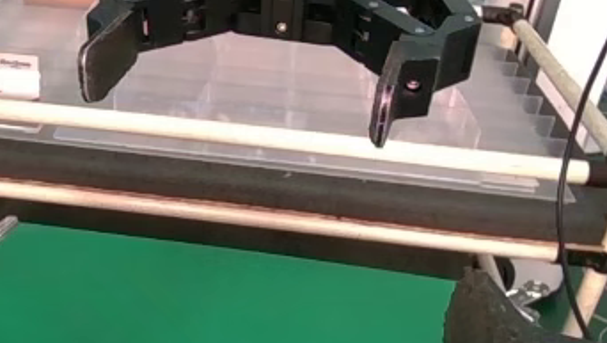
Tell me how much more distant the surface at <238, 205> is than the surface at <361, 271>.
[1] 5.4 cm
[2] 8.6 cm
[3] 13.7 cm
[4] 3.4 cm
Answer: 3
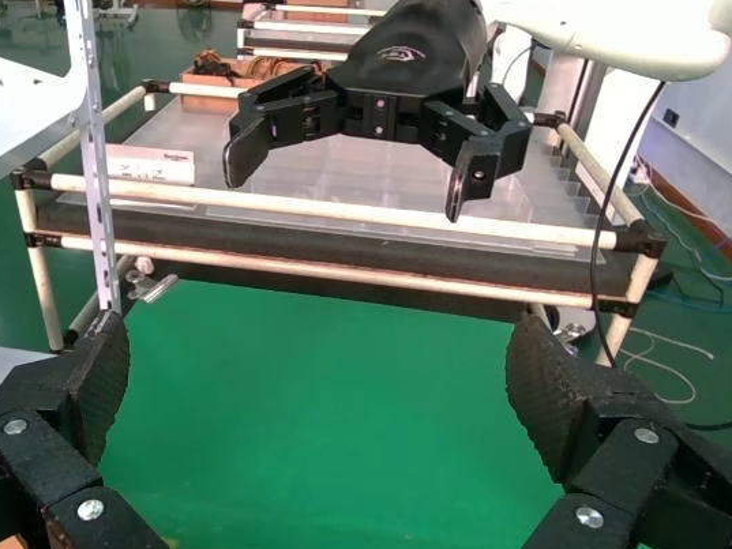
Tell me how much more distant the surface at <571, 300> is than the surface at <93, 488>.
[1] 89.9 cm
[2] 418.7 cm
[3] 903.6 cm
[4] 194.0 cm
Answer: 1
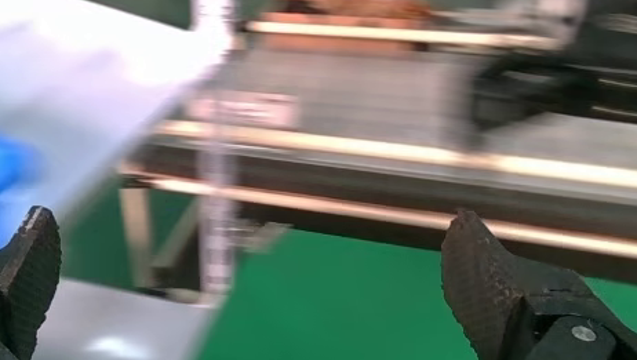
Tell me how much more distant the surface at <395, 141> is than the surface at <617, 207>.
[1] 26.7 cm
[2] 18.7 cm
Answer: 2
